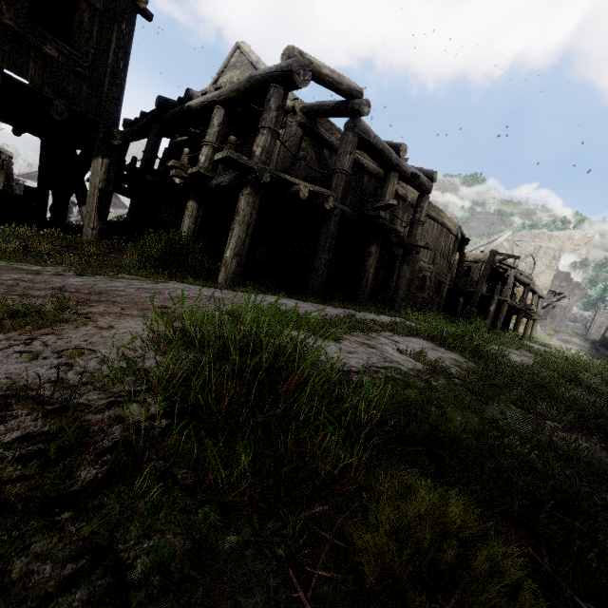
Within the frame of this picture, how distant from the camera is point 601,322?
51906 mm

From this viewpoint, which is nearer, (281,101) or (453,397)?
(453,397)

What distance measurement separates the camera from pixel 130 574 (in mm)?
1072

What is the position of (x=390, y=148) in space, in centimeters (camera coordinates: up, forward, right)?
(458, 896, 256)

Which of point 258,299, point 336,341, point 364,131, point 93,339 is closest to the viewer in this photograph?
point 93,339

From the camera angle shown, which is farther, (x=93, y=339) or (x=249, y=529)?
(x=93, y=339)

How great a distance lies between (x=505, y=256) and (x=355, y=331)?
1658 cm

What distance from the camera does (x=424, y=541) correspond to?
1388mm

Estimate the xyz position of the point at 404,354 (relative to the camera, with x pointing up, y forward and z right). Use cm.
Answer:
(-71, 425, 140)

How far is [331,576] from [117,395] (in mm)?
1360

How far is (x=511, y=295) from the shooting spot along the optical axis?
30.4m

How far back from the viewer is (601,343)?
4806 centimetres

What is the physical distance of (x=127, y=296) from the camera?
345 cm

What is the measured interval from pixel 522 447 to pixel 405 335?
3639 mm

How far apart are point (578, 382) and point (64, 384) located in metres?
9.62

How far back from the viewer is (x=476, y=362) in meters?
5.03

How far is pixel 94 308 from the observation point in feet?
9.48

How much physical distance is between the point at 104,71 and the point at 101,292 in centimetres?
617

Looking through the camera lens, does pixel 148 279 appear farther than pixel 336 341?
Yes

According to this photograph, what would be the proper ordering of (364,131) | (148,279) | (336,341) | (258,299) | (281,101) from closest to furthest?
(336,341) → (148,279) → (258,299) → (281,101) → (364,131)

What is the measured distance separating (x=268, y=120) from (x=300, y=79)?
100 centimetres

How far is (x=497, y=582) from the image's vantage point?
1209mm

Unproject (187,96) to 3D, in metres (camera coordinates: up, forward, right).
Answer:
(6.33, 9.27, -3.55)
